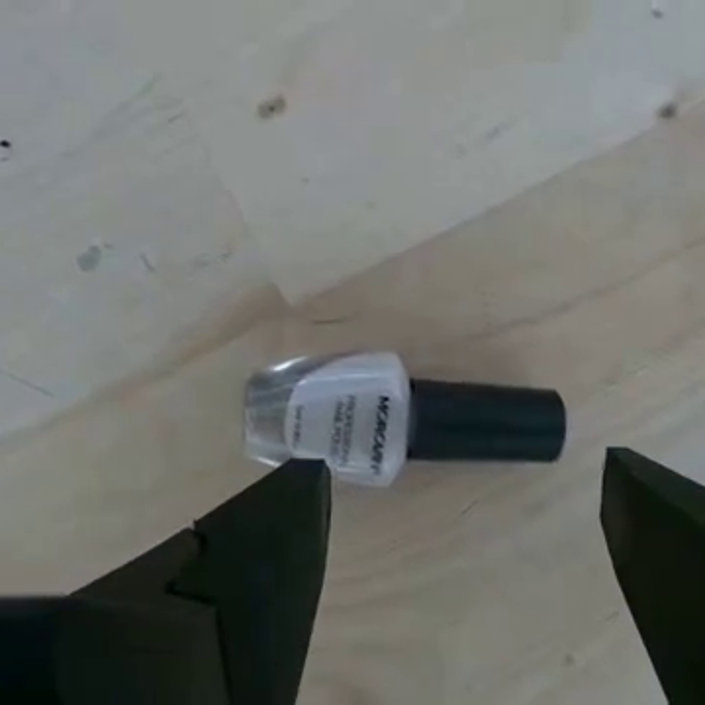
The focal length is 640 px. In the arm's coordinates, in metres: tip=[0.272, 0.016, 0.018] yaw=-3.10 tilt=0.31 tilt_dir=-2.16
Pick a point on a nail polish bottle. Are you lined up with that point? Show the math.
Nail polish bottle: at (331, 416)
Where the gripper would land: (443, 450)
Offset right in the image ≈ -0.021 m
Offset up in the image ≈ 0.007 m
Image right, in the arm's axes = (cos(yaw), sin(yaw)) = (cos(-3.10), sin(-3.10)) = (-0.999, -0.042)
Image up, in the arm's axes = (-sin(yaw), cos(yaw)) = (0.042, -0.999)
Move = offset right × image right + offset up × image up = -0.021 × (-0.999, -0.042) + 0.007 × (0.042, -0.999) = (0.021, -0.006) m
Target = tip + move = (0.272, 0.016) + (0.021, -0.006) = (0.293, 0.010) m
Distance to move = √(0.021² + (-0.006)²) = 0.022 m
Lined up (within 0.02 m)? 0.022 ≥ 0.02, so no
